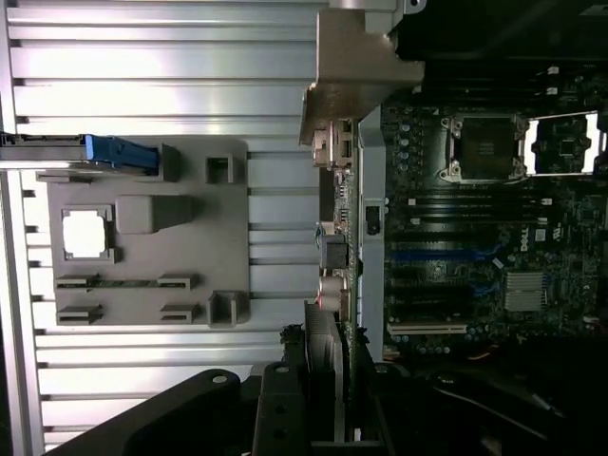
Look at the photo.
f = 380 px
Give me the direct distance from the gpu located at (329, 351) to the spot at (191, 206).
Answer:
Estimated: 0.323 metres.
Q: distance between the spot at (220, 309) and the spot at (206, 322)?
Answer:
roughly 0.031 metres
distance from camera to the gpu located at (329, 351)?
Answer:
Estimated at 0.125 metres.
How far is the spot at (191, 206) from where the picture was taken?
Answer:
That's 0.411 metres.
need distance the spot at (54, 257) to the spot at (172, 161)
Answer:
I get 0.175 metres.
How far is the spot at (295, 121) from me, looking through this camera?
Answer:
Its depth is about 0.408 metres.
Less than 0.3 metres from the camera: is that where the spot at (312, 29) is? Reply YES or NO.
Answer:
NO.
